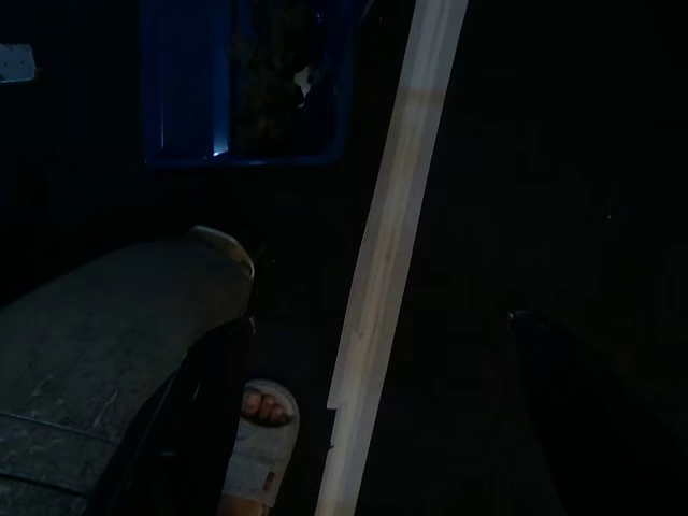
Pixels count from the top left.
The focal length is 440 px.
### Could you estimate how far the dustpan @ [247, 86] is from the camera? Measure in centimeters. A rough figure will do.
around 50 centimeters

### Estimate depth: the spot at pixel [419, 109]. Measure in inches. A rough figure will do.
around 23 inches

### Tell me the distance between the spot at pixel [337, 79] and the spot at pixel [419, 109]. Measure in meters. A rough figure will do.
around 0.14 meters

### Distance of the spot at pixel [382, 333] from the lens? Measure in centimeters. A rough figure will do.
around 60 centimeters

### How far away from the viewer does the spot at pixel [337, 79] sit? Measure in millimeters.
around 500 millimeters

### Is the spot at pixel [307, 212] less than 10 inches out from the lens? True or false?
false

